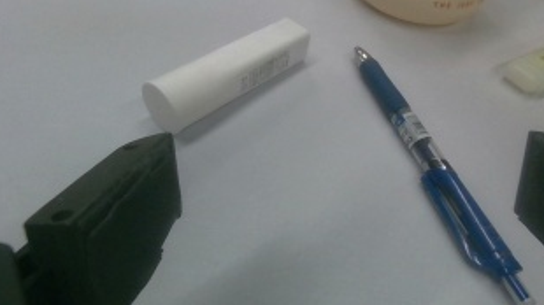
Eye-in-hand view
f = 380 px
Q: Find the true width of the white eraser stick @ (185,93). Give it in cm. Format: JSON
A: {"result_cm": 2}
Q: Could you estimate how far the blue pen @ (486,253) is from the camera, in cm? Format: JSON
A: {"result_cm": 14}
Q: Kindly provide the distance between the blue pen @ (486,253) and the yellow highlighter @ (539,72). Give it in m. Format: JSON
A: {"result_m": 0.13}
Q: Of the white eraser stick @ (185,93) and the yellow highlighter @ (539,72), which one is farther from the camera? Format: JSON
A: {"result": "yellow highlighter"}
